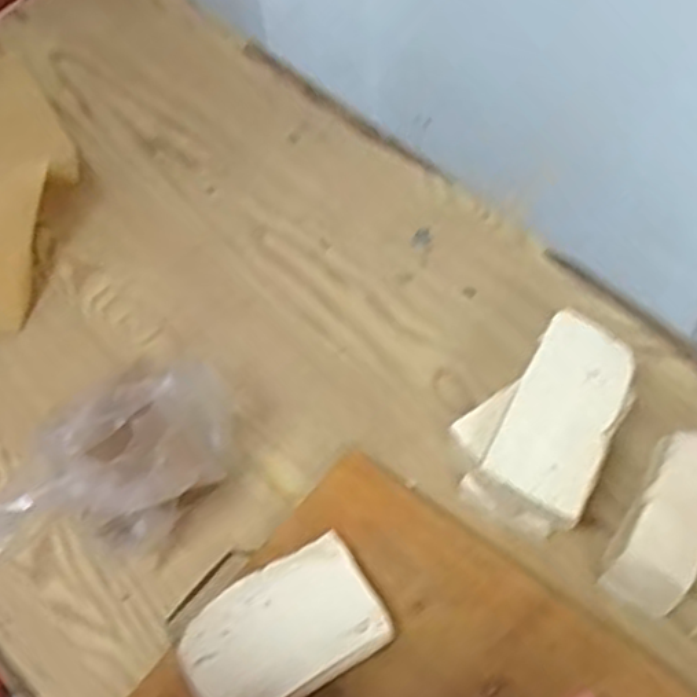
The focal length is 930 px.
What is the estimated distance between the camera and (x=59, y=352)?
2.786ft

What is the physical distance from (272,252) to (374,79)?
54.8 cm

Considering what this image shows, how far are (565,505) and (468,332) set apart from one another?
0.224m

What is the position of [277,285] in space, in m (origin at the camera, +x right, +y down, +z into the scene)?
(-0.066, -0.058, 0.862)

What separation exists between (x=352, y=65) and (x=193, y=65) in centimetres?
35.8

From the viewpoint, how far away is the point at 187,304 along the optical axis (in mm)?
859

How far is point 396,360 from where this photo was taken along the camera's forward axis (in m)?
0.815

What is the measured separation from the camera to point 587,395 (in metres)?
0.669

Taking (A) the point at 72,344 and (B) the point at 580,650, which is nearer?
(B) the point at 580,650

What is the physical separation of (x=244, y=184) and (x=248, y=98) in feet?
0.382

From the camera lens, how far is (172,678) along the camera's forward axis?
25.59 inches

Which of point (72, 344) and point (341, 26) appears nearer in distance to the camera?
point (72, 344)

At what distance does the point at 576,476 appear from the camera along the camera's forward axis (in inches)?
25.53

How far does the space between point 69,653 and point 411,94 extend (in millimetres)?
933

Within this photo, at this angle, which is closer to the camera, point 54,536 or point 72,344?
point 54,536

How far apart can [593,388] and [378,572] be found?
0.678ft

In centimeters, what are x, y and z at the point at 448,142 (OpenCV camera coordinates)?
(14.7, -30.1, 137.3)

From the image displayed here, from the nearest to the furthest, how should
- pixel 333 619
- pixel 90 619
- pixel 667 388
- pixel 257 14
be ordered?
1. pixel 333 619
2. pixel 90 619
3. pixel 667 388
4. pixel 257 14

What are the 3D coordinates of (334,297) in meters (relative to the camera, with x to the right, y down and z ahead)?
(-0.013, -0.046, 0.853)

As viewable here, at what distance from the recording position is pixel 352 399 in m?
0.789

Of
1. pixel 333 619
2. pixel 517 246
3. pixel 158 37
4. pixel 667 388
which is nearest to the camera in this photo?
pixel 333 619

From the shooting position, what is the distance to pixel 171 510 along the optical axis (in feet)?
2.361

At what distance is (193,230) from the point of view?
2.988 feet
